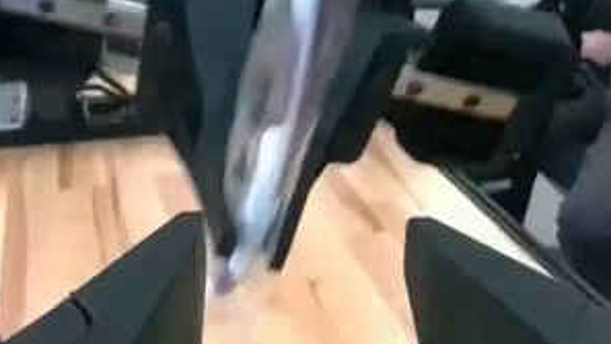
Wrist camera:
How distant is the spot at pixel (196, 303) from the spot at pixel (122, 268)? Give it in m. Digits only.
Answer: 0.017
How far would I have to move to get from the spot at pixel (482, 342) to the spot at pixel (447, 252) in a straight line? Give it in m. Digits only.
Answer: 0.014
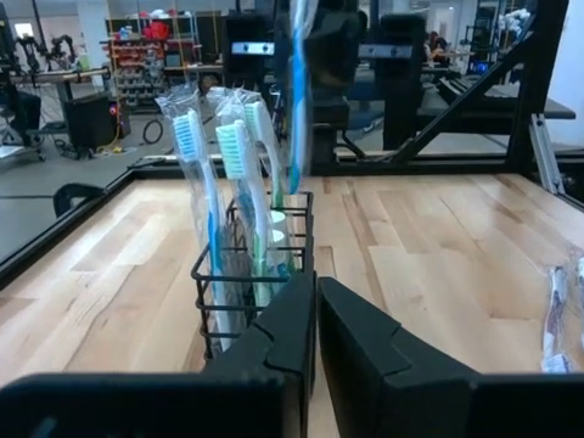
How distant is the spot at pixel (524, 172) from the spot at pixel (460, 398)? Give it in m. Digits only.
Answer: 0.770
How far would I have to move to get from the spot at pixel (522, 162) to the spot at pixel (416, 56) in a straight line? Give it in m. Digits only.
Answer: 0.432
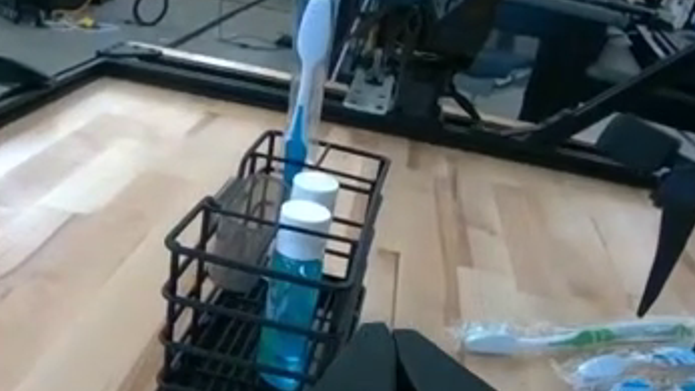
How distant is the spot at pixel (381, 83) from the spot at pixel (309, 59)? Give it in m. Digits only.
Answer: 0.480
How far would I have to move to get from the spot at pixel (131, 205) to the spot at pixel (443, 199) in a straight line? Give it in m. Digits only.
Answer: 0.290
